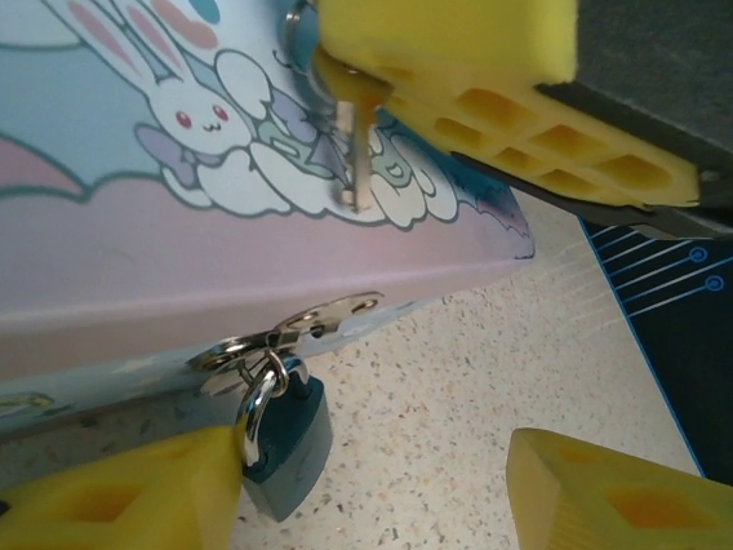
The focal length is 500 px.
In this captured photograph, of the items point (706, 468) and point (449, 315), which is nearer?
point (449, 315)

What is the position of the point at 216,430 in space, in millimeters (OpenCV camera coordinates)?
(-26, 27, 86)

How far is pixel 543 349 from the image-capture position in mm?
325

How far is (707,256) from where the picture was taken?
22.49 inches

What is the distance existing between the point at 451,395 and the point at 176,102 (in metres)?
0.183

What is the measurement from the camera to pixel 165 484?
0.069 m

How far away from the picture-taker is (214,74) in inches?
2.57

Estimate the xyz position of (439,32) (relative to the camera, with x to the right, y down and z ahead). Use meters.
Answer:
(0.009, -0.031, 0.064)

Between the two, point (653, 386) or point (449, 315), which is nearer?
point (449, 315)

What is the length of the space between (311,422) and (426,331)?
0.125 meters

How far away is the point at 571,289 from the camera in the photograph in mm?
437

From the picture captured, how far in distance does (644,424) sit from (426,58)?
45.2cm

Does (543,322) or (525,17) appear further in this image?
(543,322)

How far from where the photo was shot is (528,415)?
0.265 metres

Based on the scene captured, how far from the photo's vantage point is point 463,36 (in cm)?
6.2

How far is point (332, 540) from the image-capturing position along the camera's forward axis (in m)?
0.138

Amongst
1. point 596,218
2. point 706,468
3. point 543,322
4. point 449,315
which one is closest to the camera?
point 596,218

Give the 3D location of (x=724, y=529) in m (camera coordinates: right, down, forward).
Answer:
(0.042, 0.030, 0.059)

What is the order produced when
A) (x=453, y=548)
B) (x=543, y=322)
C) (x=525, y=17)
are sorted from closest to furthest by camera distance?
(x=525, y=17)
(x=453, y=548)
(x=543, y=322)

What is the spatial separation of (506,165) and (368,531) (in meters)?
0.115

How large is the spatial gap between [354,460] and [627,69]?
0.439 ft

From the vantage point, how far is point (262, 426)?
0.102 meters

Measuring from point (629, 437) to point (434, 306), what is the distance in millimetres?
239
